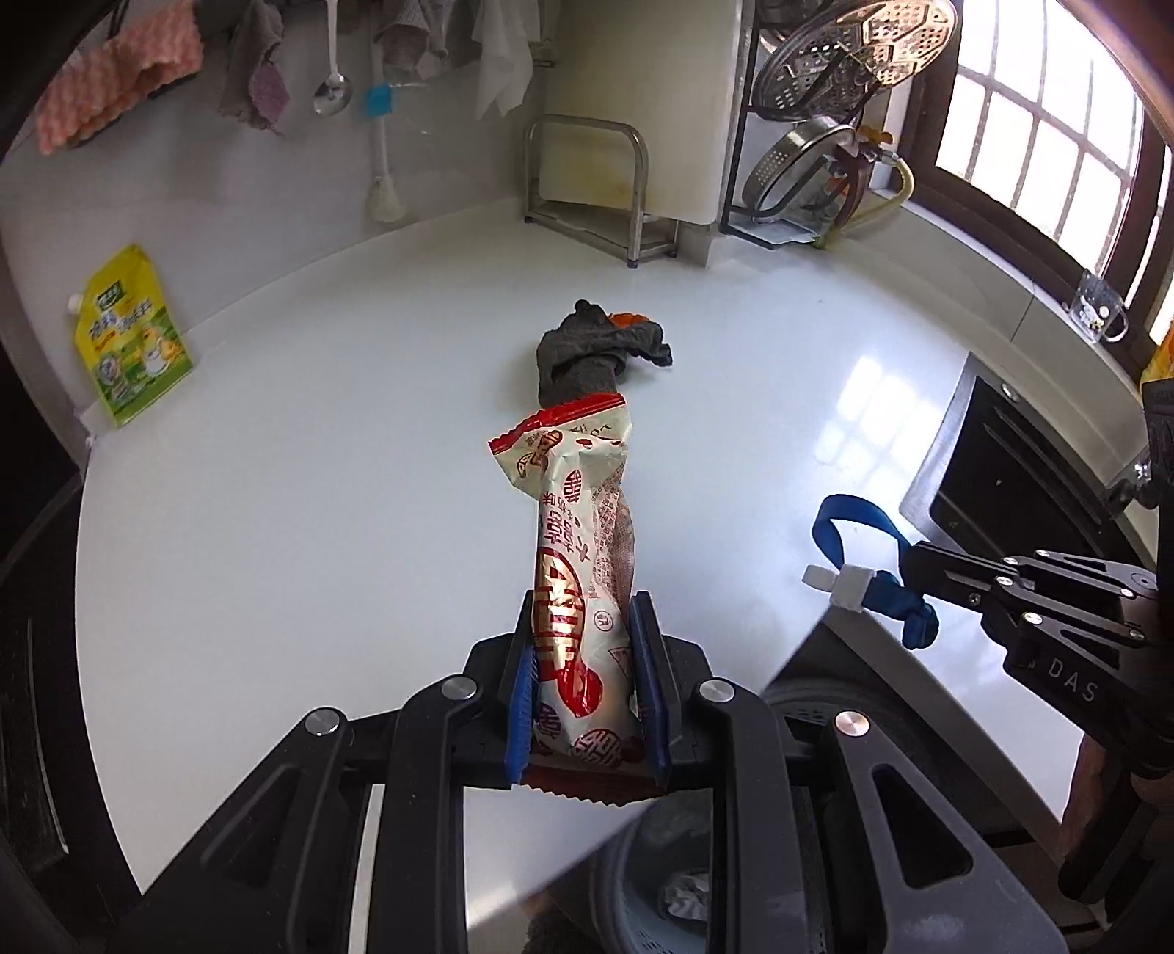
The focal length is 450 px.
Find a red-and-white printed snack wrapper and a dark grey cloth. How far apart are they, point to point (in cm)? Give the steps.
Red-and-white printed snack wrapper: pixel (564, 455), depth: about 12.0 cm
Dark grey cloth: pixel (585, 352), depth: about 29.4 cm
Offset across the image: about 8.4 cm
Depth offset = 29.4 - 12.0 = 17.4 cm
Total distance = sqrt(offset across the image^2 + depth offset^2) = sqrt(8.4^2 + 17.4^2) = 19.3 cm
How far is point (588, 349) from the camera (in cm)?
29.4
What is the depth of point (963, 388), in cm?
38.8
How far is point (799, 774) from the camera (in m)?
0.06
